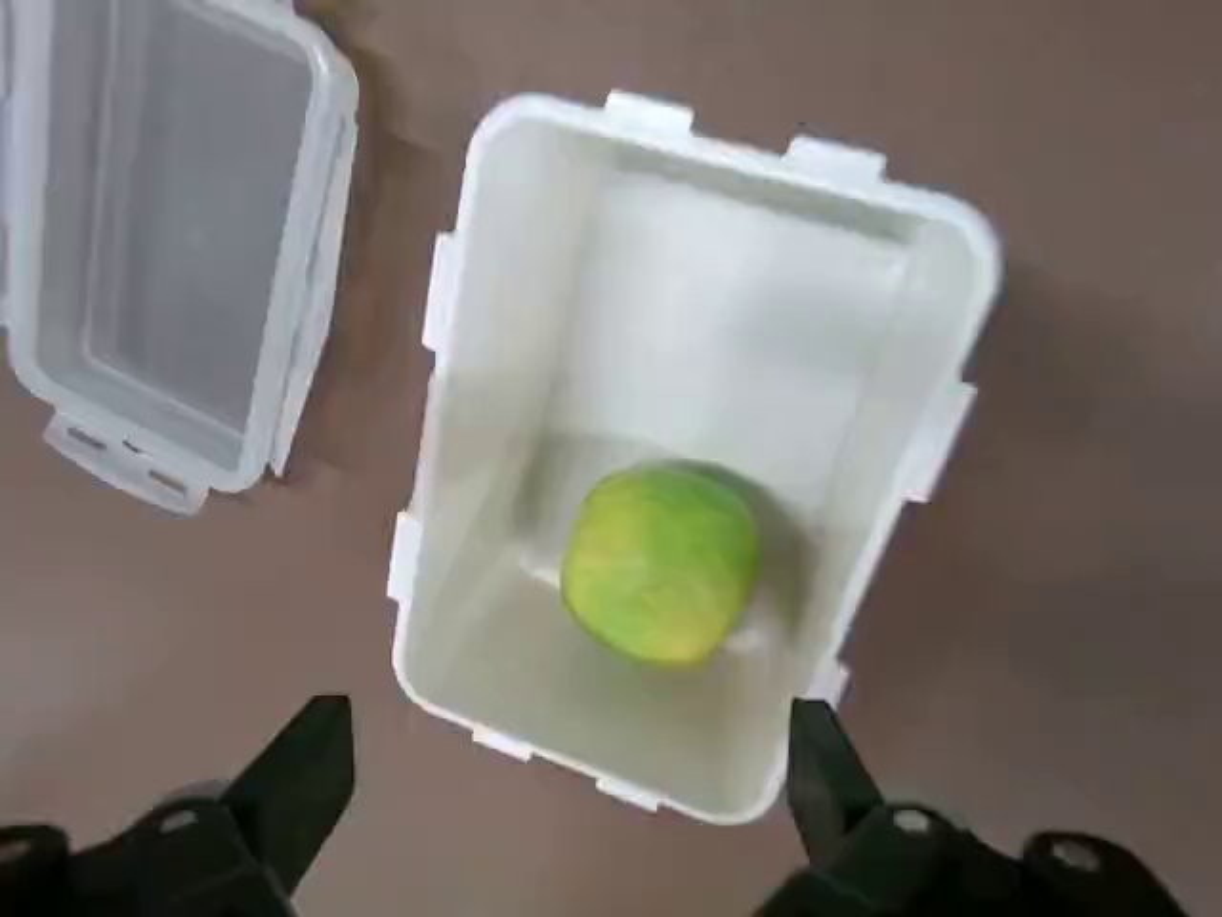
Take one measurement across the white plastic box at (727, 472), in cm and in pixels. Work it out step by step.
Real size ≈ 15.0 cm
Endpoints: (427, 402), (898, 512)
Size in the image = sqrt((898 - 427)^2 + (512 - 402)^2) = 484 px
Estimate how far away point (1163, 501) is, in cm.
28.9
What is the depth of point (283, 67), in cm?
32.3
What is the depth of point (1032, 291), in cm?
27.7
